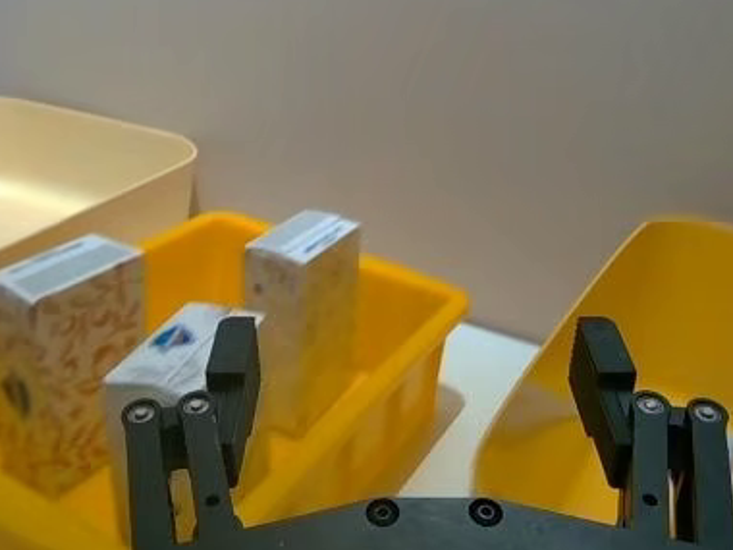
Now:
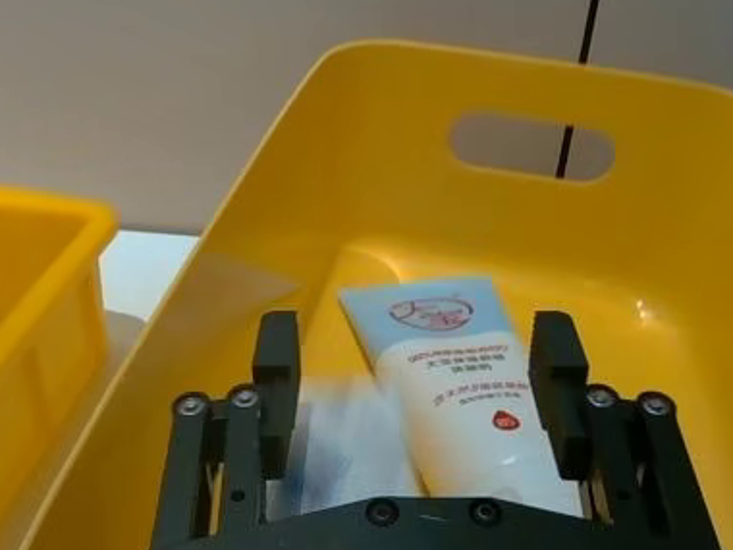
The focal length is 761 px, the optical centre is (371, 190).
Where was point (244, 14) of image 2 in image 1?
[586, 163]
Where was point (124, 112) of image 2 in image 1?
[469, 225]
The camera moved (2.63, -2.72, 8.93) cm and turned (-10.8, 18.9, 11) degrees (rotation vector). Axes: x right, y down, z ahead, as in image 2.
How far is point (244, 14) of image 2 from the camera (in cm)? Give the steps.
In image 1: (586, 163)
Lens distortion: small
With the camera's turn undone = (586, 163) rotated by (10.8, -18.9, -11) degrees = (310, 3)
Disparity in x = 310 - 244 = 66 px
Pixels from centre = 310 - 371 = -61 px
Depth = (focal length * move right - pixels from centre * move ahead) / disparity = (761 * 2.63 - (-61) * 8.93) / 66 = (2001.43 - (-544.73)) / 66 = 2546.16 / 66 = 38.6 cm
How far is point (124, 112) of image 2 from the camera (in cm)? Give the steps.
In image 1: (469, 225)
Lens distortion: small
With the camera's turn undone = (469, 225) rotated by (10.8, -18.9, -11) degrees = (207, 85)
Disparity in x = 207 - 124 = 83 px
Pixels from centre = 207 - 371 = -164 px
Depth = (focal length * move right - pixels from centre * move ahead) / disparity = (761 * 2.63 - (-164) * 8.93) / 83 = (2001.43 - (-1464.52)) / 83 = 3465.95 / 83 = 41.8 cm
